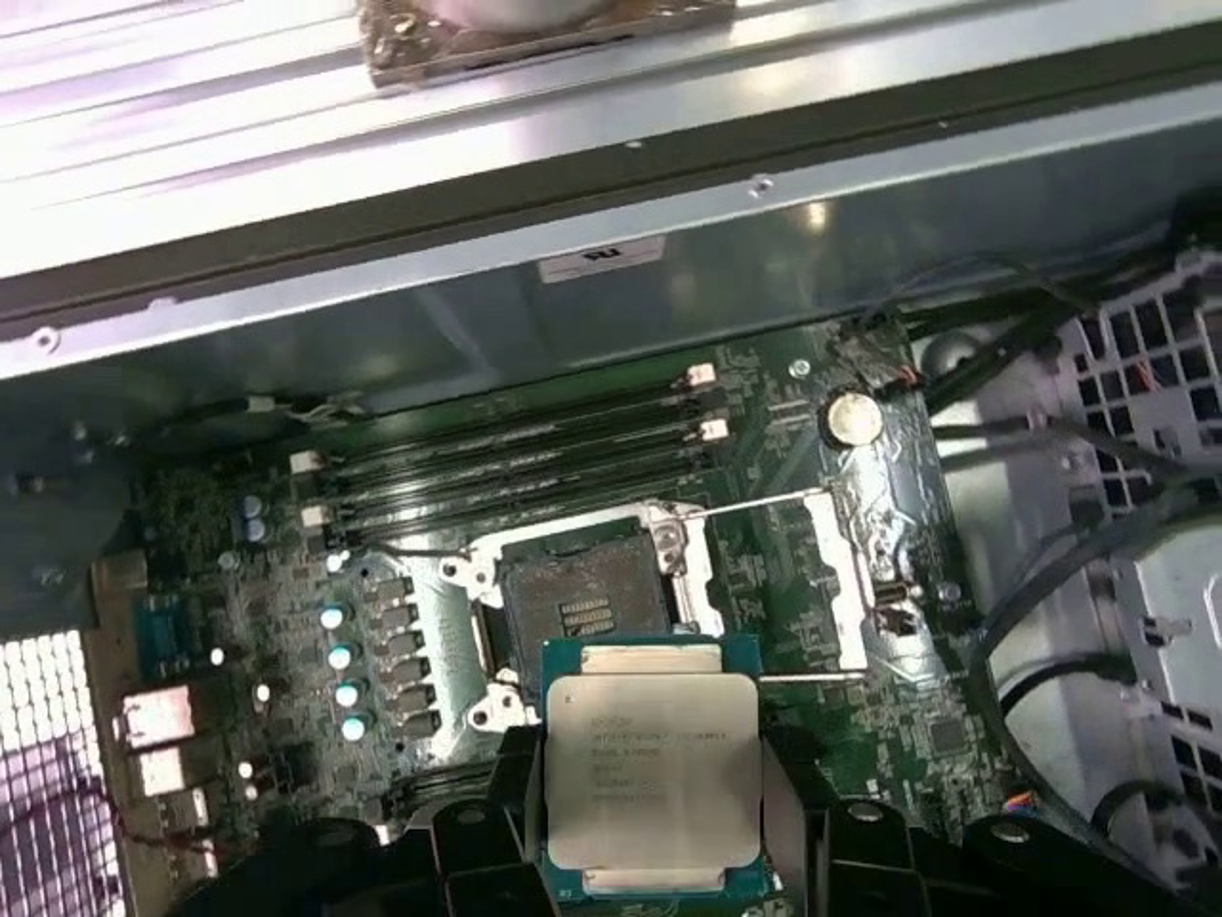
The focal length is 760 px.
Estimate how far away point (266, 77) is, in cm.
32.6
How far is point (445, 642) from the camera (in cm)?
28.3
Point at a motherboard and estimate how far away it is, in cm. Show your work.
Position in the image: (363, 581)
Edge pixels: (127, 730), (962, 565)
Size in the image = √((962 − 127)² + (730 − 565)²) = 851 px
True size ≈ 30.1 cm
Distance from the camera = focal length × true size / size in the image = 760 × 30.1 / 851 = 26.9 cm
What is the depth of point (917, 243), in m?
0.212
